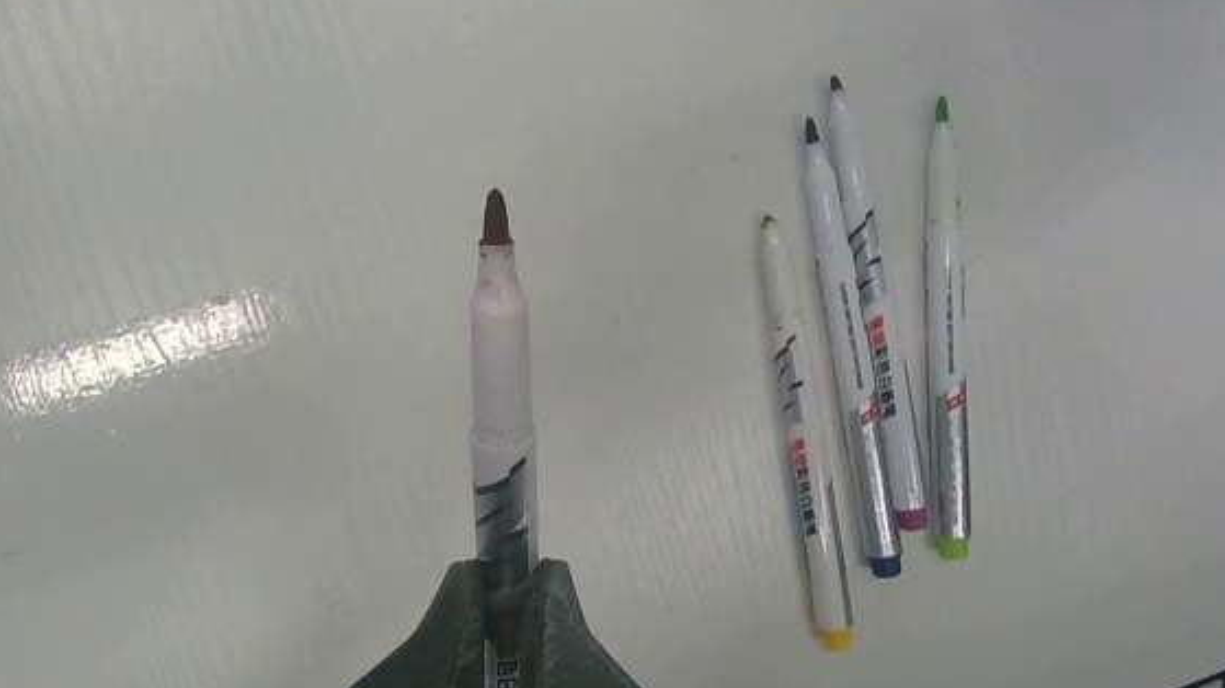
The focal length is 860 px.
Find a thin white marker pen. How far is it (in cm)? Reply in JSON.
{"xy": [860, 406], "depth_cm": 24.5}
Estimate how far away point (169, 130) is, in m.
0.20
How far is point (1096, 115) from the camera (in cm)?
25.0
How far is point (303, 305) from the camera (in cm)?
21.8
